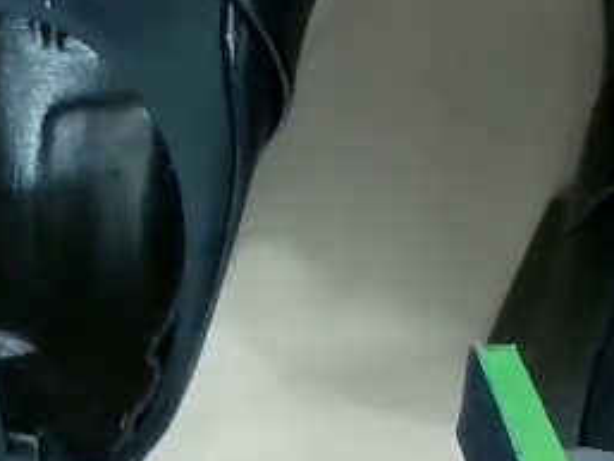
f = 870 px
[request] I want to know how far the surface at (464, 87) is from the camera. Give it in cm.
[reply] 21.4 centimetres.
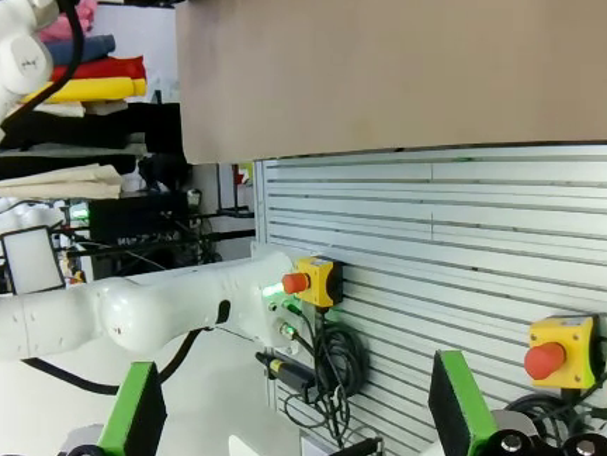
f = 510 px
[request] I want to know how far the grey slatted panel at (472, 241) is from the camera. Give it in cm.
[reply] 68.5 centimetres.
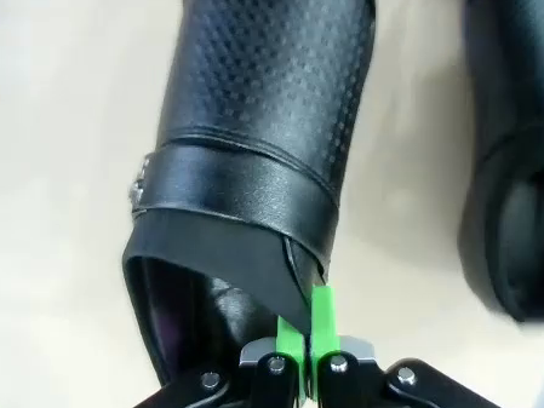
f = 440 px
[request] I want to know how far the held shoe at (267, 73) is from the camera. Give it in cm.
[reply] 12.8 centimetres.
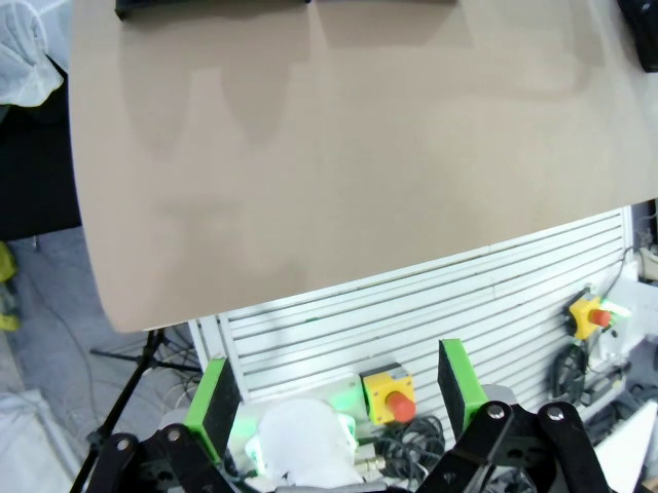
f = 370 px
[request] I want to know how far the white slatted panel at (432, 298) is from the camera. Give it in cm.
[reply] 62.6 centimetres.
